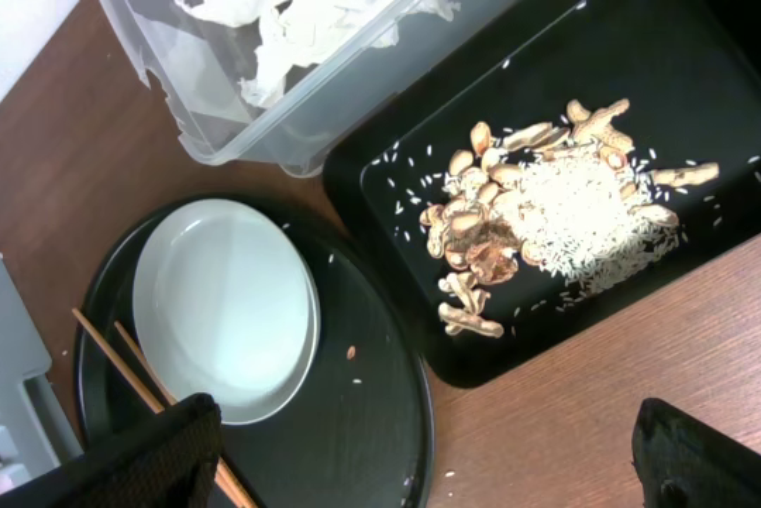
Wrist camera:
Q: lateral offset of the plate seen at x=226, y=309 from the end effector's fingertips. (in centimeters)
Left: 17.5 cm
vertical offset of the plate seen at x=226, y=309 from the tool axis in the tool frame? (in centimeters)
Down: 13.9 cm
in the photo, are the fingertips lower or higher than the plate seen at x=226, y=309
Lower
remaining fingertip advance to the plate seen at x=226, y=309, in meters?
0.268 m
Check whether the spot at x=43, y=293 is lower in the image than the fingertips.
No
